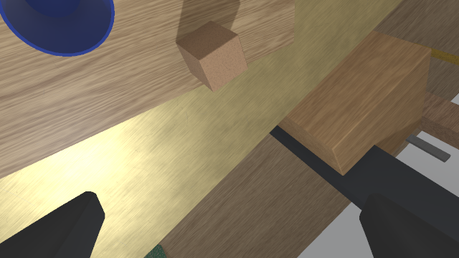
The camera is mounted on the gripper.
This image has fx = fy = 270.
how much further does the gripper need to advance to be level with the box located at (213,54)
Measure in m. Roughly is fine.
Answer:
about 0.28 meters
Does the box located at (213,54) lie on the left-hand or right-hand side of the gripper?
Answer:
left
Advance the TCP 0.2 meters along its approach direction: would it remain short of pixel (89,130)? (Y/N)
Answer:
Y
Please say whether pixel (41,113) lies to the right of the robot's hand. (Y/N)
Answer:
N
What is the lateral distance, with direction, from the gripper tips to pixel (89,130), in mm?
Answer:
206 millimeters left
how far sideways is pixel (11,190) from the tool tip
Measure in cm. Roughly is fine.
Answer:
31 centimeters left
